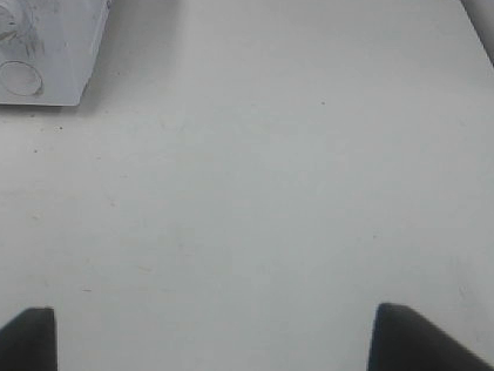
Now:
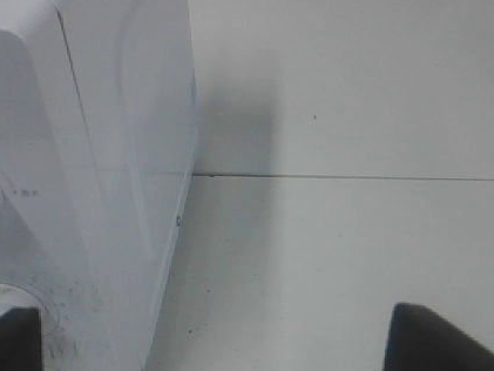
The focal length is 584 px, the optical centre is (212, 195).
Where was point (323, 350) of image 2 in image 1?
[209, 82]
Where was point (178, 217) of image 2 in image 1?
[108, 5]
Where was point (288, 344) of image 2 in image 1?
[185, 79]
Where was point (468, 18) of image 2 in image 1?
out of view
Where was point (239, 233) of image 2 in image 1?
[154, 19]
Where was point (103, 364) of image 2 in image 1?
[61, 60]
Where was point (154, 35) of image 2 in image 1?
out of view
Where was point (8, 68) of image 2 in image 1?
out of view
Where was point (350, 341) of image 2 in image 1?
[227, 77]
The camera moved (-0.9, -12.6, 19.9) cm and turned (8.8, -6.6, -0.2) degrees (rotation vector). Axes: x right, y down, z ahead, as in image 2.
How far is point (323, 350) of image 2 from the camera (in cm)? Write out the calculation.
Same point in image 1: (209, 82)
Lens distortion: small
Without the rotation = (209, 82) rotated by (-8.8, 6.6, 0.2) degrees = (276, 173)
Shift in y = 173 - 350 = -177 px
Pixels from centre = 173 - 195 = -22 px
Depth = (focal length * move down - pixels from centre * move ahead) / shift = (584 * (-12.6) - (-22) * 19.9) / (-177) = (-7358.4 - (-437.8)) / (-177) = -6920.6 / (-177) = 39.1 cm
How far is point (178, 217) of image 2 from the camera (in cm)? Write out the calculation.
Same point in image 1: (108, 5)
Lens distortion: small
Without the rotation = (108, 5) rotated by (-8.8, 6.6, 0.2) degrees = (179, 102)
Shift in y = 102 - 217 = -115 px
Pixels from centre = 102 - 195 = -93 px
Depth = (focal length * move down - pixels from centre * move ahead) / shift = (584 * (-12.6) - (-93) * 19.9) / (-115) = (-7358.4 - (-1850.7)) / (-115) = -5507.7 / (-115) = 47.9 cm
